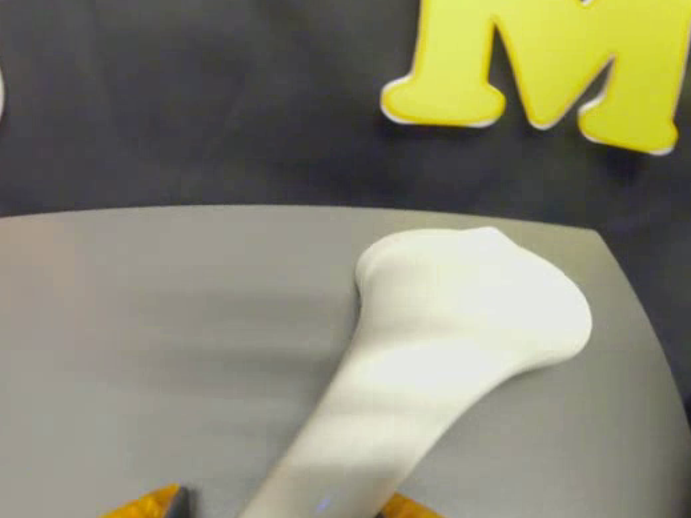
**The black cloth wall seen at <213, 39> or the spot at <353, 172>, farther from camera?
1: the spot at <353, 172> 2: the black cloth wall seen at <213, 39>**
1

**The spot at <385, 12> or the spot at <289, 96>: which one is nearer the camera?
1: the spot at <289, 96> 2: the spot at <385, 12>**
2

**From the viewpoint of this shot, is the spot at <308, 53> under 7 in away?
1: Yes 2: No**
2

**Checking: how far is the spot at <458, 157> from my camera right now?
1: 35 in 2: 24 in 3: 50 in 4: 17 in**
4

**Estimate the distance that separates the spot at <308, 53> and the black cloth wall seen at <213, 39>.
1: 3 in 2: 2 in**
1

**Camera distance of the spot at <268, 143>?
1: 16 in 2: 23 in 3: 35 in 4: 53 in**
1

